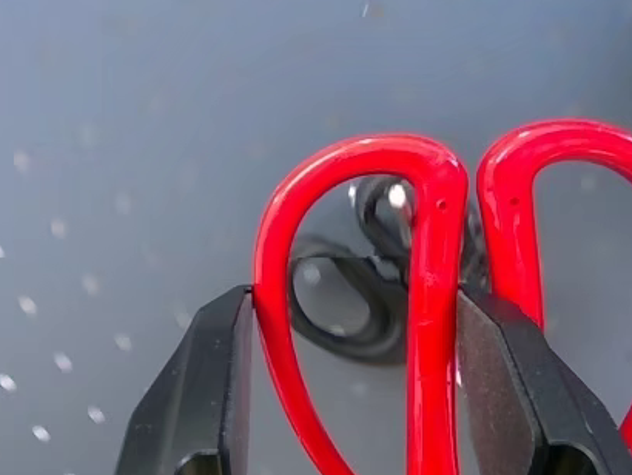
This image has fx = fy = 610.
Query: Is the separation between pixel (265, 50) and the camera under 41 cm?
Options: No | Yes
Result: Yes
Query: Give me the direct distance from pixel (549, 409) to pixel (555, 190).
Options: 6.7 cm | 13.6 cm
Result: 13.6 cm
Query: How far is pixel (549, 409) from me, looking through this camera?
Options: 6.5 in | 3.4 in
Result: 3.4 in
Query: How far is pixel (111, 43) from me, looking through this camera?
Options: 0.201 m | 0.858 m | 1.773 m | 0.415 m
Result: 0.201 m
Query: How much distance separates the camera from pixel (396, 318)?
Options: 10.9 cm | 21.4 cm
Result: 21.4 cm
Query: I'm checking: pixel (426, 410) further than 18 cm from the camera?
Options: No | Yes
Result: No
